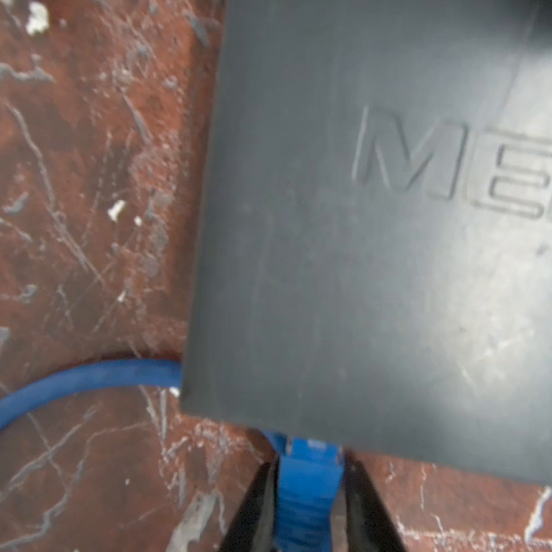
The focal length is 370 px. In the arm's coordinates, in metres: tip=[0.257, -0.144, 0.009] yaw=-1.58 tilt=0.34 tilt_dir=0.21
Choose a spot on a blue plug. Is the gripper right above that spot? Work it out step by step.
Blue plug: pixel (308, 509)
Going straight down, the gripper lands at: (310, 486)
Offset right in the image: about 0.001 m
Offset up in the image: about 0.005 m (measured in the arm's xy plane; from this camera angle, the point appears below the landing spot)
Image right, in the arm's axes = (cos(yaw), sin(yaw)) = (cos(-1.58), sin(-1.58)) = (-0.009, -1.000)
Image up, in the arm's axes = (-sin(yaw), cos(yaw)) = (1.000, -0.009)
Move = offset right * image right + offset up * image up = 0.001 * (-0.009, -1.000) + 0.005 * (1.000, -0.009) = (0.005, -0.001) m
Target = tip + move = (0.257, -0.144) + (0.005, -0.001) = (0.262, -0.145) m
Length of the move = sqrt(0.005^2 + (-0.001)^2) = 0.005 m
Lined up (within 0.02 m)? 0.005 < 0.02, so yes
